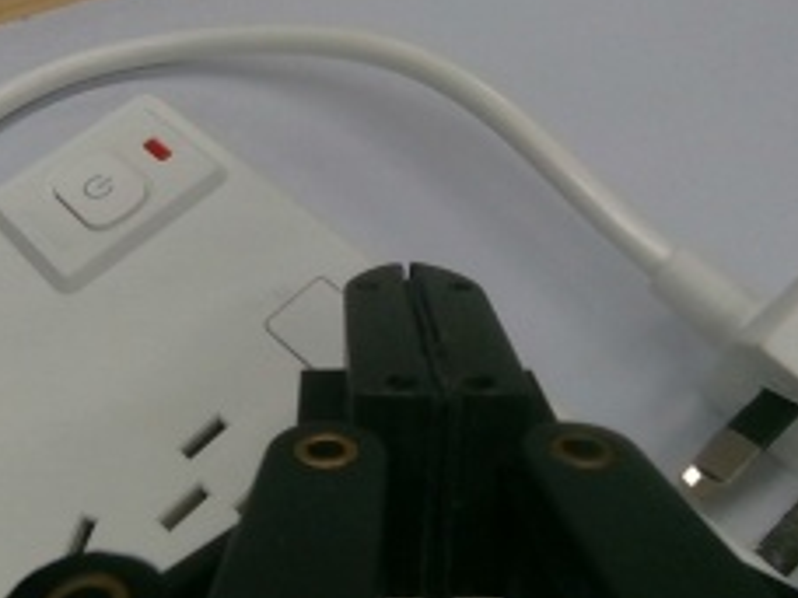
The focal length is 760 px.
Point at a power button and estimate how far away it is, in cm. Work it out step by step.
Location: (96, 187)
Opposite edges: (66, 207), (138, 171)
Span in pixels = √((138 - 66)² + (207 - 171)²) = 80 px
Physical span ≈ 1.5 cm
Distance = focal length · physical span / span in pixels = 760 · 1.5 / 80 = 14.2 cm
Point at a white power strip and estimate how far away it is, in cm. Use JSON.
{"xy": [43, 379], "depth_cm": 12.5}
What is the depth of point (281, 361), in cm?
12.4
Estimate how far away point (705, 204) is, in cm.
17.0
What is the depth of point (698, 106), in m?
0.19
